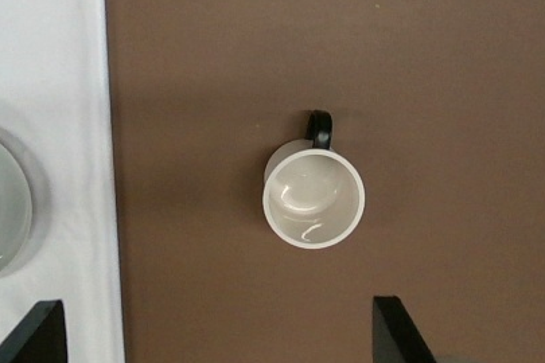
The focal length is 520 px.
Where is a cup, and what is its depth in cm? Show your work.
Location: (314, 188)
Edges: (287, 143), (335, 243)
Apparent size = sqrt((335 - 287)**2 + (243 - 143)**2) = 111 px
Physical size ~ 11.3 cm
Distance from the camera = focal length * physical size / apparent size = 520 * 11.3 / 111 = 52.9 cm
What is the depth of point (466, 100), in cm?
56.0
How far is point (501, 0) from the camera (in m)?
0.544
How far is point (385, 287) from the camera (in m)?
0.590
